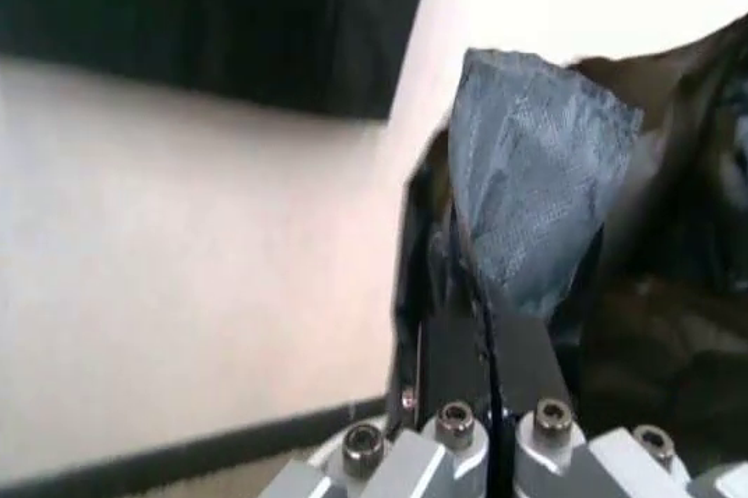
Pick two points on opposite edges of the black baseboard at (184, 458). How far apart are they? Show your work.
True size ≈ 4.2 cm
Edges: (181, 444), (190, 478)
Size in pixels = √((190 − 181)² + (478 − 444)²) = 35 px
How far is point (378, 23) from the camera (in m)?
0.398
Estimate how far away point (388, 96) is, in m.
0.445
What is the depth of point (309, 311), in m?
0.569
